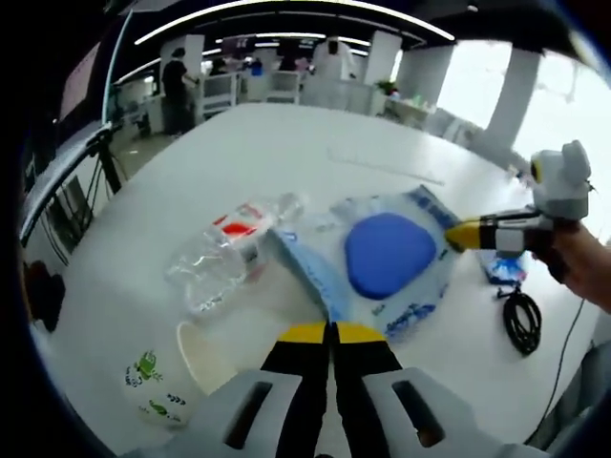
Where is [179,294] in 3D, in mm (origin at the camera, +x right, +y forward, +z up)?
(-150, 163, -60)

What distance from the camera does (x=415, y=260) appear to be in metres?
0.174

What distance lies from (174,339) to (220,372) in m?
0.066

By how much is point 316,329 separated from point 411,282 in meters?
0.101

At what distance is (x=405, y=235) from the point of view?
19.1 centimetres

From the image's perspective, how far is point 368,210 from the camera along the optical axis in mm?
206

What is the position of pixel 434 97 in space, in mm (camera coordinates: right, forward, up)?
(2344, 3137, 2968)

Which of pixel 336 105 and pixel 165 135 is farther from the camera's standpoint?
pixel 165 135

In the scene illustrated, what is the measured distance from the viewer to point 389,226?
0.194m

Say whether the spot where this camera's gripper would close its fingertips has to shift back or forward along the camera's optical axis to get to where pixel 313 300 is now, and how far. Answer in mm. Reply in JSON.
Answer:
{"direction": "forward", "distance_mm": 66}

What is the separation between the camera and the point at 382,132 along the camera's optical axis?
654 mm

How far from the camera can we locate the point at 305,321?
0.174 metres

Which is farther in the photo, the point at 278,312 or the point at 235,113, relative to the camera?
the point at 235,113

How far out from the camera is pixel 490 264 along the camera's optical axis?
0.821 feet

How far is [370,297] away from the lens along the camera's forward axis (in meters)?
0.147

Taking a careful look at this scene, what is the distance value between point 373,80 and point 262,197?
5.584m

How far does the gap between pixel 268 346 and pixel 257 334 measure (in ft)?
0.050

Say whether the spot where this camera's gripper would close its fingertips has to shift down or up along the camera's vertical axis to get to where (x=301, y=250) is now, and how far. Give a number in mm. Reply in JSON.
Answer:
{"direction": "up", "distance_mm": 39}

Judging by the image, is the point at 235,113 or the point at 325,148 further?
the point at 235,113

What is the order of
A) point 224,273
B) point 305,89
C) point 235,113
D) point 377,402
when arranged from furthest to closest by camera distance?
1. point 305,89
2. point 235,113
3. point 224,273
4. point 377,402

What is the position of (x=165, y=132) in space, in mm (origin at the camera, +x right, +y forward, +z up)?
(-2683, 2266, 1744)

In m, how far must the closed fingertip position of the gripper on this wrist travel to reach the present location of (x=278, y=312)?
0.068

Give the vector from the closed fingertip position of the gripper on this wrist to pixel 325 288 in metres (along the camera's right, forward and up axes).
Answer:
(0.002, 0.015, 0.014)

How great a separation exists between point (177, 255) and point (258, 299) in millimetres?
118

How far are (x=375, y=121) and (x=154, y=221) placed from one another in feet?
2.852

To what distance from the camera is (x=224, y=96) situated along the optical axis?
1878mm

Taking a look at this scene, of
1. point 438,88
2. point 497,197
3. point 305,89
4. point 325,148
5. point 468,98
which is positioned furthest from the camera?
point 438,88
